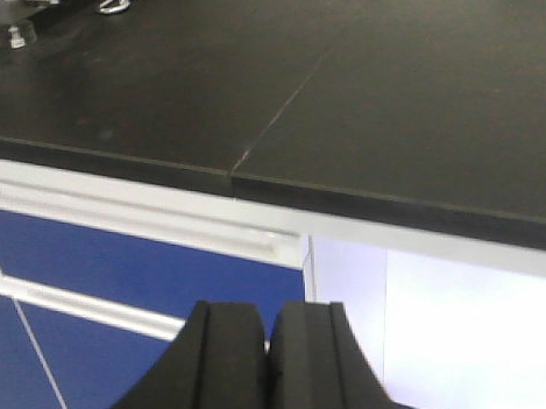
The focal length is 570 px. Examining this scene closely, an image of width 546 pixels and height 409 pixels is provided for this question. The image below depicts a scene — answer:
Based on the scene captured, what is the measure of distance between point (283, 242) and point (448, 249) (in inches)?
5.73

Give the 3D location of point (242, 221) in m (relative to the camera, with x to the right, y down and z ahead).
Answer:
(-0.025, 0.015, 0.480)

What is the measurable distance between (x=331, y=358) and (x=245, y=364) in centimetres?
1.5

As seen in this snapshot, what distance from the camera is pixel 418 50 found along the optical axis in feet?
1.928

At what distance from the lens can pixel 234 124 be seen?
0.504 metres

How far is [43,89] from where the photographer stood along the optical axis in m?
0.609

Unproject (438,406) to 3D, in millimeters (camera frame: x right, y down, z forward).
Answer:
(355, 432, 1248)

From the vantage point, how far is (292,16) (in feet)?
2.357

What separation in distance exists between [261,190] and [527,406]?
79.8 centimetres

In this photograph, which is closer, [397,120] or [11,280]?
[397,120]

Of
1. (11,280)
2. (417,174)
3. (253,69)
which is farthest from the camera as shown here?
(11,280)

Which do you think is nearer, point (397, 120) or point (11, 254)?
point (397, 120)

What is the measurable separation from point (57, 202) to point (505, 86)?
0.434 metres

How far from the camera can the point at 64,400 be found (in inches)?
33.19

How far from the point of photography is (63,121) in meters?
0.544

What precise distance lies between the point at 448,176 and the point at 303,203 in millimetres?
106

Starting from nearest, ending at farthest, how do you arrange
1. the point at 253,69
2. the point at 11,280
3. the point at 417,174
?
1. the point at 417,174
2. the point at 253,69
3. the point at 11,280

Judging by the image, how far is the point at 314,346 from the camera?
0.330 feet

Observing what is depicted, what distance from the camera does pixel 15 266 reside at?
0.706 metres

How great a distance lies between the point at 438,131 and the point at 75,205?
0.350 meters

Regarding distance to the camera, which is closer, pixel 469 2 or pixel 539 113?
pixel 539 113

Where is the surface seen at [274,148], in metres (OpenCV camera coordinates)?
(0.001, -0.045, 0.463)

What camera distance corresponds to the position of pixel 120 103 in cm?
56.4
